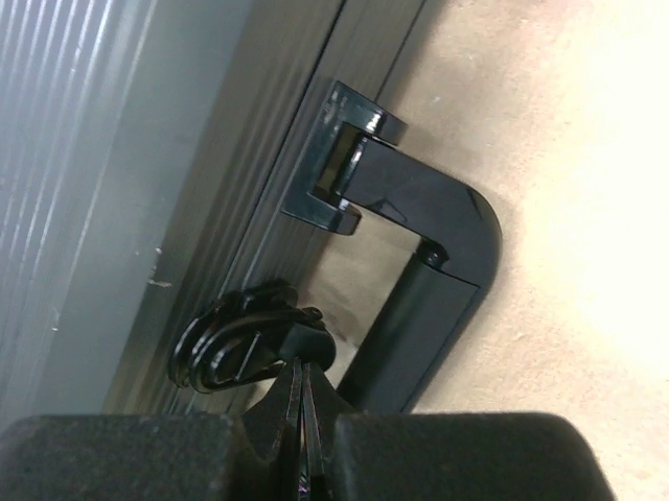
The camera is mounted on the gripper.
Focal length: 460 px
Give me the depth of the point at (477,147). [m] No need to be exact.
approximately 0.15 metres
Which of these two is further from the camera: the point at (397,352), the point at (286,46)?
the point at (397,352)
What's the distance between the point at (510,49) and the point at (286,46)? [m] No need to be exact.
approximately 0.08 metres
The point at (453,391) — depth? [m] No need to be exact.
approximately 0.16 metres
Report the depth value at the point at (240,99). [m] No need to be exact.
approximately 0.09 metres
Could you estimate how far the point at (510,49) is from the camera? [m] No need to be exact.
approximately 0.14 metres
Guess how far the point at (314,323) is from the lens. [m] No need to be exact.
approximately 0.15 metres
